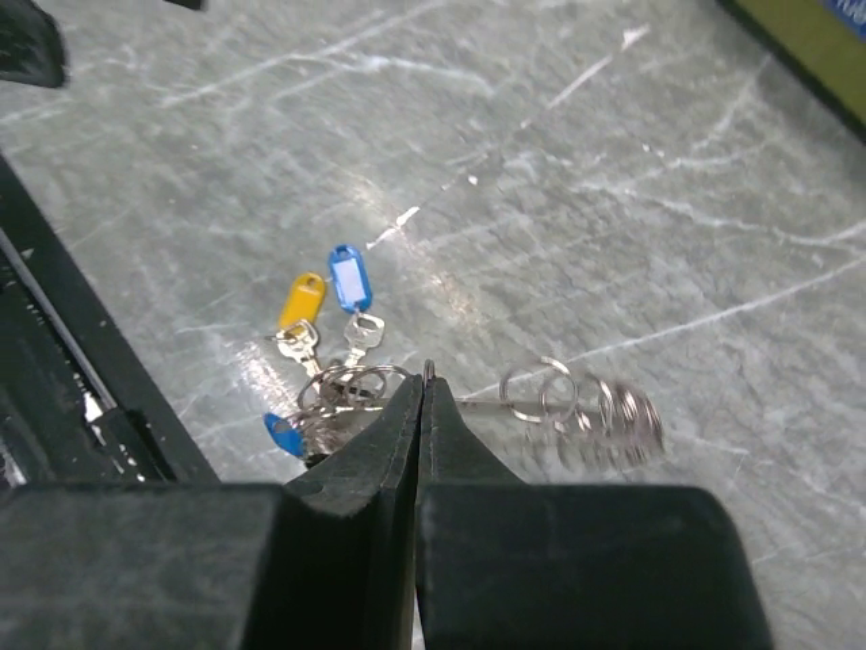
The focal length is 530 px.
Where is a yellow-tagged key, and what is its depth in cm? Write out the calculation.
Position in the image: (307, 290)
Opposite edges: (295, 323), (315, 274)
Span in pixels = sqrt((315 - 295)^2 + (323 - 274)^2) = 53 px
Real span: about 3.6 cm
Depth = focal length * real span / span in pixels = 530 * 3.6 / 53 = 36.0 cm
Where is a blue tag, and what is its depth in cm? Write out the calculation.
Position in the image: (344, 260)
Opposite edges: (334, 283), (365, 274)
Span in pixels = sqrt((365 - 334)^2 + (283 - 274)^2) = 32 px
Real span: about 2.2 cm
Depth = focal length * real span / span in pixels = 530 * 2.2 / 32 = 36.4 cm
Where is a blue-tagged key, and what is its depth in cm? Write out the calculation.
Position in the image: (284, 434)
Opposite edges: (264, 414), (304, 453)
Span in pixels = sqrt((304 - 264)^2 + (453 - 414)^2) = 56 px
Real span: about 3.6 cm
Depth = focal length * real span / span in pixels = 530 * 3.6 / 56 = 34.1 cm
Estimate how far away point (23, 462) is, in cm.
34.6
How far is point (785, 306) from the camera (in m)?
0.335
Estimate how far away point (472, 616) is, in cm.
2.9
